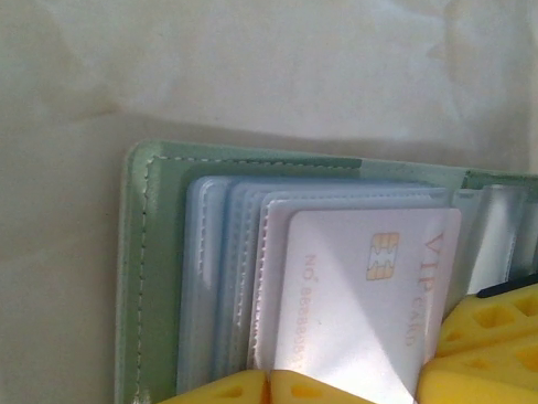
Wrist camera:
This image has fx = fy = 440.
Question: Lateral shift needed to align the end effector with the white credit card near (x=368, y=284)? Give it in inches. Tell me briefly.
Answer: Approximately 0.9 in to the right.

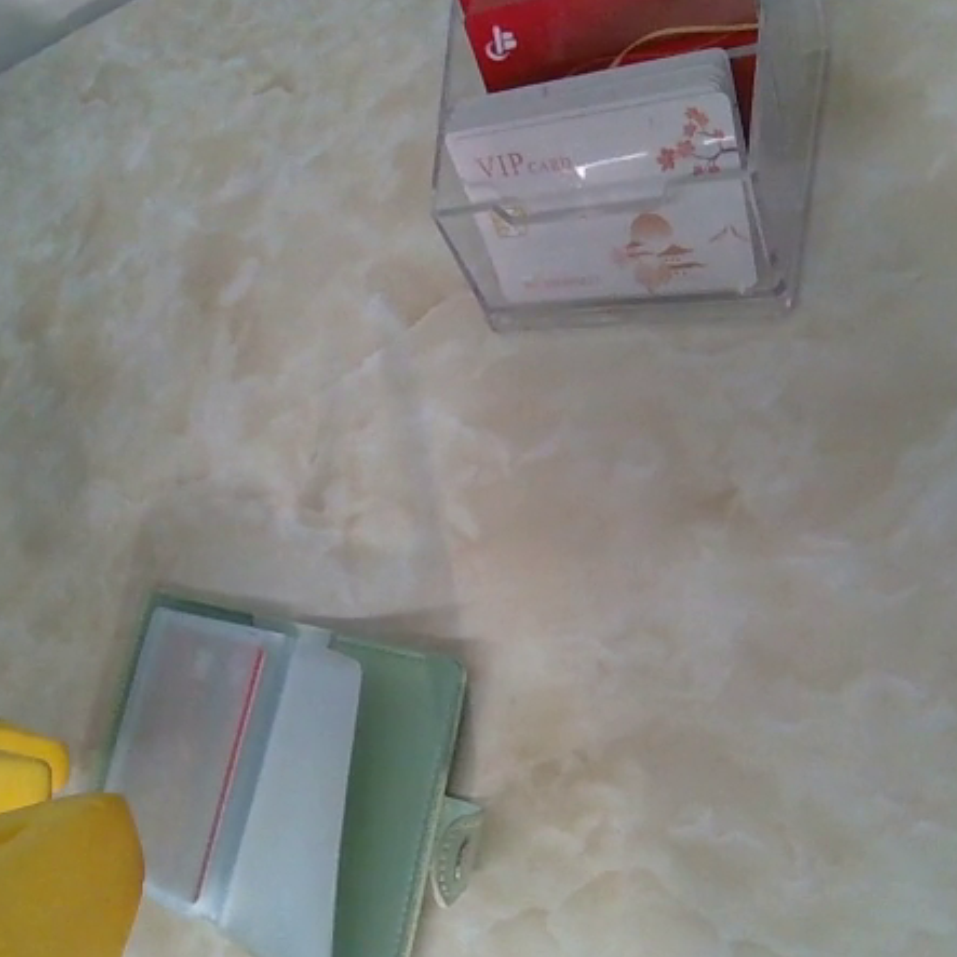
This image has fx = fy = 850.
Question: Lateral shift needed to align the end effector with the box near (x=618, y=195)? Give it in inches. Tell me briefly.
Answer: Approximately 0.7 in to the right.

